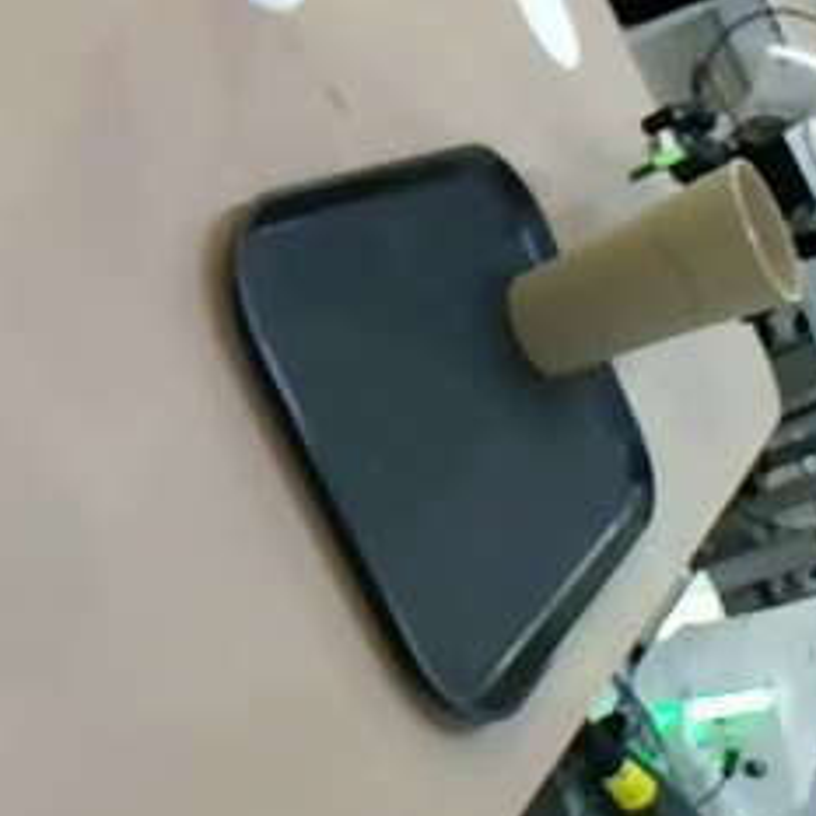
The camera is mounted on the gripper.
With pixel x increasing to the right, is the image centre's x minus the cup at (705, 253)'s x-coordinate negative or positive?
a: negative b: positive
a
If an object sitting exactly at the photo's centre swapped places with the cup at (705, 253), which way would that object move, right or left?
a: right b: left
a
